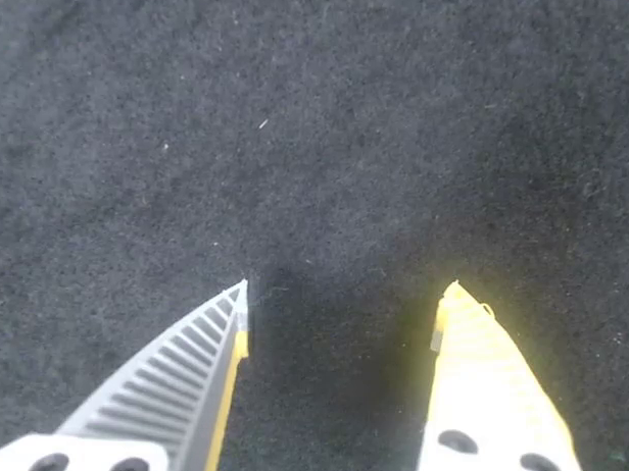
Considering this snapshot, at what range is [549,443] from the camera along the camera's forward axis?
0.075 m

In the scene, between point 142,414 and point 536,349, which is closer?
point 142,414

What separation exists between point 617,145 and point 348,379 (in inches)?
3.97

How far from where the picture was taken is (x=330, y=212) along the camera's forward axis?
12.8 cm

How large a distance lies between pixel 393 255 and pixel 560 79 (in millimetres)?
64

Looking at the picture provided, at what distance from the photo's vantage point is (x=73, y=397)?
13.5 cm

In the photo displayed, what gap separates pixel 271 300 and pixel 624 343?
0.110 metres

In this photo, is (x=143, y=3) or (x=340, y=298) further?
(x=340, y=298)

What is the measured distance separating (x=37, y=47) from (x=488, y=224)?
0.127 meters

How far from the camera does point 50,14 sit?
11.0 centimetres

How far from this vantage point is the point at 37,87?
4.48 inches

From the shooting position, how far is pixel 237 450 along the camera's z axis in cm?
14.4

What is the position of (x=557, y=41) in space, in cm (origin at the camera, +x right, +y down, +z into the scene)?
(6.3, -5.0, 12.2)

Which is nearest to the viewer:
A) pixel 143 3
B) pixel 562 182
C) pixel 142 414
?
pixel 142 414

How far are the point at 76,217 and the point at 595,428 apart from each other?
0.563 ft

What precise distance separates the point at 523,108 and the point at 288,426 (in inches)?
4.47

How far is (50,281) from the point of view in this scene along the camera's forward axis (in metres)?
0.126

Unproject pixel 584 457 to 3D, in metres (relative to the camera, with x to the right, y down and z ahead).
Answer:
(0.089, 0.073, 0.157)

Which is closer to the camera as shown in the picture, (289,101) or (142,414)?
(142,414)

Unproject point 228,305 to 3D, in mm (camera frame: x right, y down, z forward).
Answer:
(-21, 17, 115)

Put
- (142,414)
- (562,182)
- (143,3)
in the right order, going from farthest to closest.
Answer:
1. (562,182)
2. (143,3)
3. (142,414)

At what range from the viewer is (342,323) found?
137 millimetres

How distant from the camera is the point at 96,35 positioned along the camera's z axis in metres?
0.112
